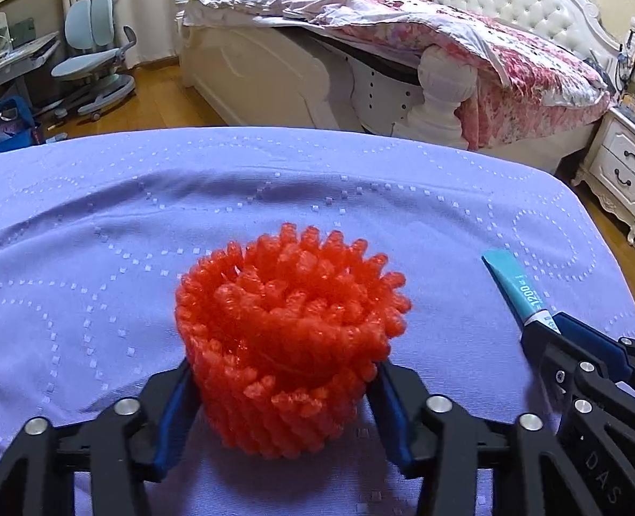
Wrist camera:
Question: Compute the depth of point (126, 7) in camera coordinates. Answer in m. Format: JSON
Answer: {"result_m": 1.521}

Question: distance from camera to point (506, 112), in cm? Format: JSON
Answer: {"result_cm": 58.8}

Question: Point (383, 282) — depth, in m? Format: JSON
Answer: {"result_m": 0.082}

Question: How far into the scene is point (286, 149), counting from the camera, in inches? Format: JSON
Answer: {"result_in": 8.7}

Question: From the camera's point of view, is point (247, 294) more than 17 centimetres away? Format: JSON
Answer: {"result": false}

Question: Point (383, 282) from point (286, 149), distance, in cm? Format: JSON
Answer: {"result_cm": 16.7}

